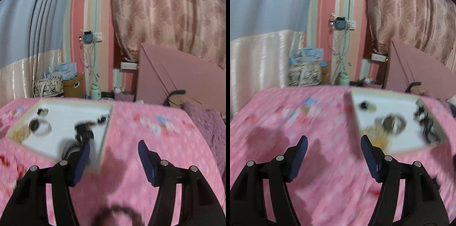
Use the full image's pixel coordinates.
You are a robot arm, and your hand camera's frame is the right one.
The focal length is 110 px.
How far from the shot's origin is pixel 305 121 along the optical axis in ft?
0.822

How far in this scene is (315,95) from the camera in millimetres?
334

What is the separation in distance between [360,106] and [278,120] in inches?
9.04

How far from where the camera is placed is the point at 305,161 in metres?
0.179

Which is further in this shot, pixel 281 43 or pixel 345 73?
pixel 345 73

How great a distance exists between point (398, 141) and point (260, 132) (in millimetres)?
340

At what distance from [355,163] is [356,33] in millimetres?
978

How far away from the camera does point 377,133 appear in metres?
0.223

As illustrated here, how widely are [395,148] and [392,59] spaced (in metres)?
0.885

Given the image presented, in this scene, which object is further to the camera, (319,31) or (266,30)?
(319,31)

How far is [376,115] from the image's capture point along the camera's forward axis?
0.311 metres

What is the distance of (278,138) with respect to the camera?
19.7 centimetres

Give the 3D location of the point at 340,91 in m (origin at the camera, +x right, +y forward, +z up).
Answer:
(-0.009, 0.383, 0.078)

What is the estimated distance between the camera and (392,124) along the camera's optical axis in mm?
233

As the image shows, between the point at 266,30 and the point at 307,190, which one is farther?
the point at 266,30

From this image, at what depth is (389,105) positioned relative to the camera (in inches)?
13.97

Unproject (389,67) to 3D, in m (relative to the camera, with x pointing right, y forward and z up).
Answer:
(0.433, 0.858, 0.404)
